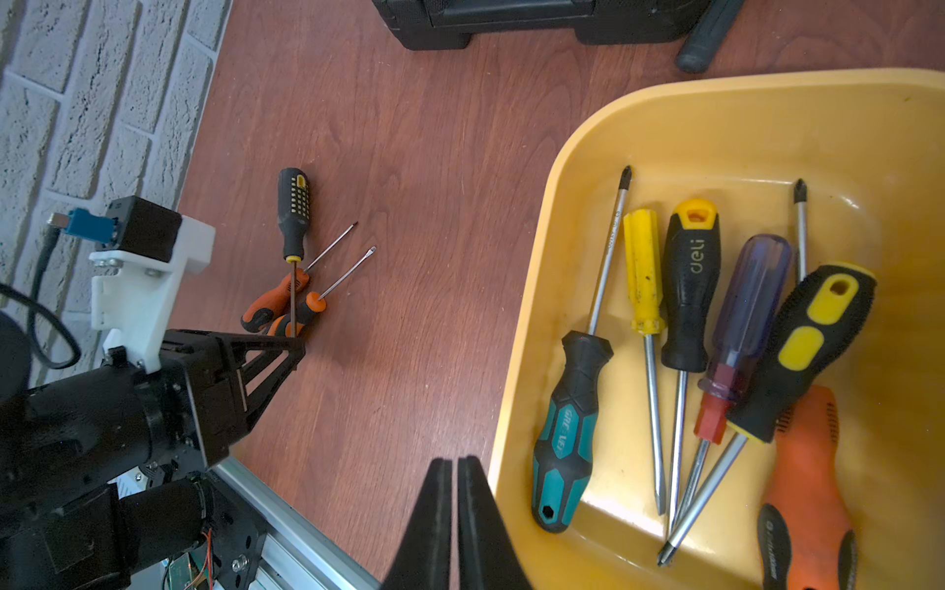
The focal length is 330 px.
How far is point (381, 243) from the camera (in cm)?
29.7
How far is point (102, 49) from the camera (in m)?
0.456
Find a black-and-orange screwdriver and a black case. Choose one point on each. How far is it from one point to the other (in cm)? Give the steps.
Black-and-orange screwdriver: at (313, 306), depth ≈ 30.7 cm
Black case: at (428, 23), depth ≈ 27.2 cm
Gap across the image ≈ 24.5 cm
Depth gap = 30.7 - 27.2 = 3.5 cm
Total distance = √(gap across the image² + depth gap²) = √(24.5² + 3.5²) = 24.7 cm
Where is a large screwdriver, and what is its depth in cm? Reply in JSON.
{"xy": [562, 465], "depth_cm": 18.0}
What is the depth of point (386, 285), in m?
0.290
